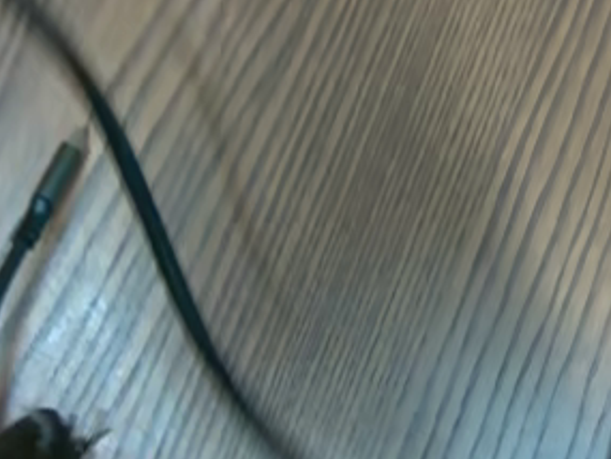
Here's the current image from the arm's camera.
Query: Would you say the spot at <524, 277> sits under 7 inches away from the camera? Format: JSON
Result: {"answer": false}
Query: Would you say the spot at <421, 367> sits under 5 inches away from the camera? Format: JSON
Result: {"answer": false}
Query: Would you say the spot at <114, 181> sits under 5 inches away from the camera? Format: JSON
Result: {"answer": false}
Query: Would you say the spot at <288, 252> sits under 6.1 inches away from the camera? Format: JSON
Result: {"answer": false}
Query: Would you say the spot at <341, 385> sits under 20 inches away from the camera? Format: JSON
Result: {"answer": true}
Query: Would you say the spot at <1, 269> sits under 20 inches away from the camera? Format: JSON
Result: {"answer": true}
